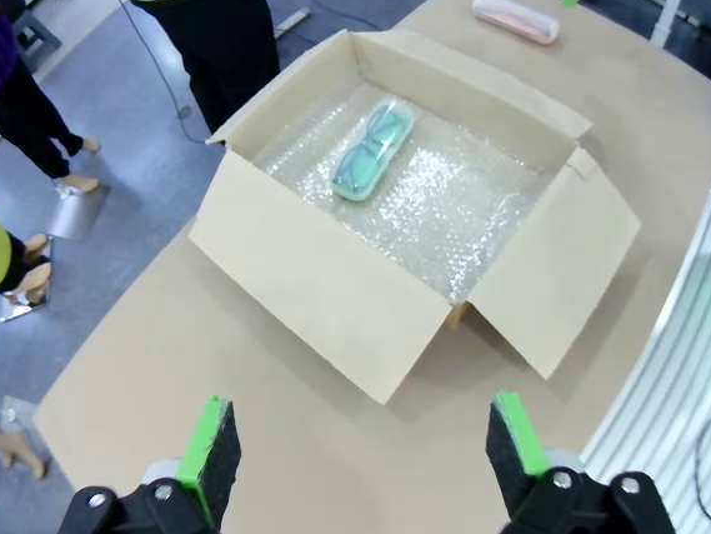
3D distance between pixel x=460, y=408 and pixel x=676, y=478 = 16 inches.
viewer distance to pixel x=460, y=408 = 19 inches.
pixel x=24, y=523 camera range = 51 inches.
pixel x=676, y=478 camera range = 20 inches.
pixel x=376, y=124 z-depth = 24 inches.
